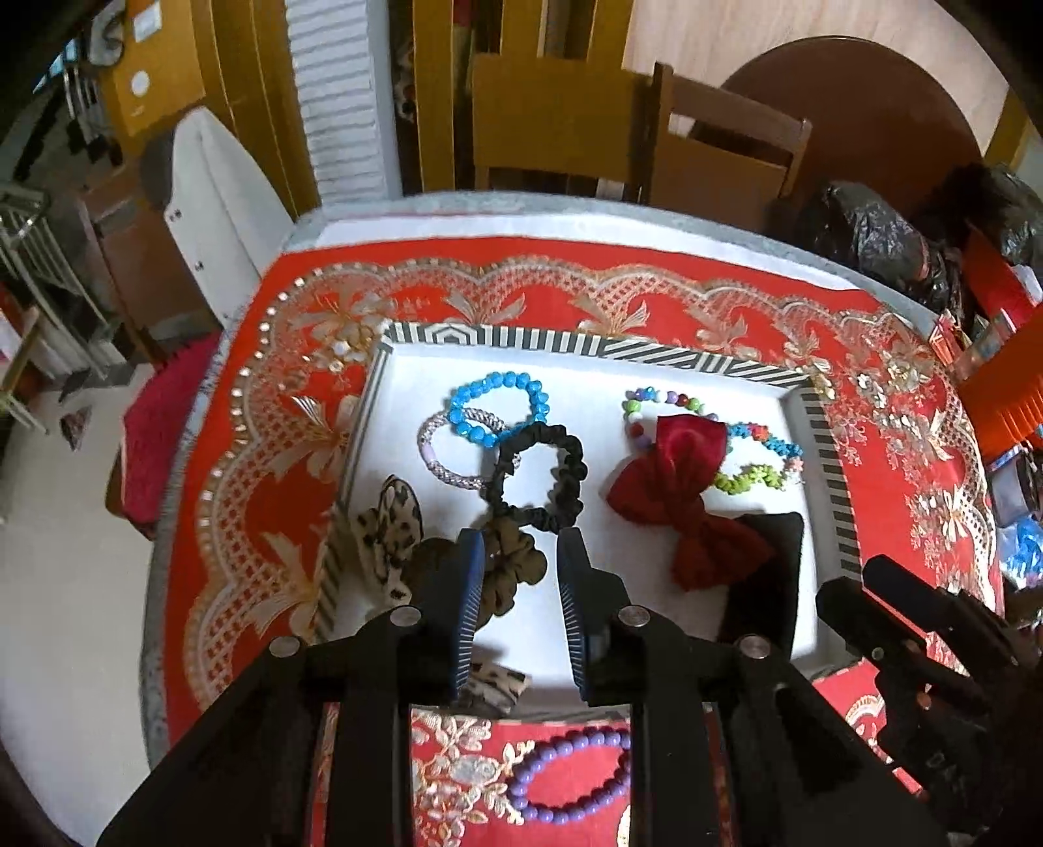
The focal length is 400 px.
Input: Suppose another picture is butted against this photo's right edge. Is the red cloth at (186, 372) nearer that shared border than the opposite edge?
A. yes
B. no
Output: B
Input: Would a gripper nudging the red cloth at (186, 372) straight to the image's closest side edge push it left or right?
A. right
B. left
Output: B
